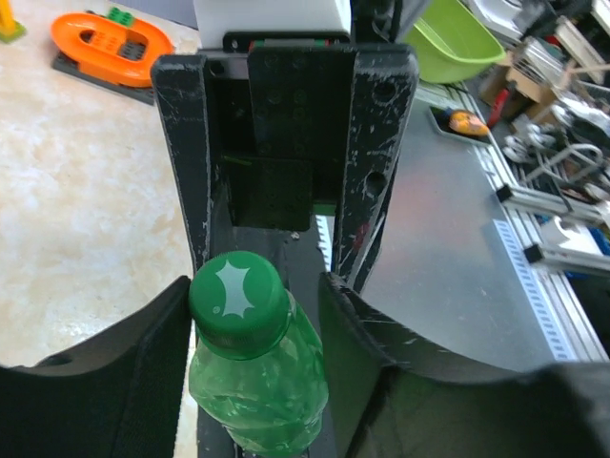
[request] The dark green cap: how wide?
[reply] 0.030 meters.
[request] If I'm looking through this camera, how far away is the dark green cap?
[reply] 0.129 meters.
[request] Need depth of the bottle located at x=257, y=382 from the camera.
[reply] 0.148 meters.
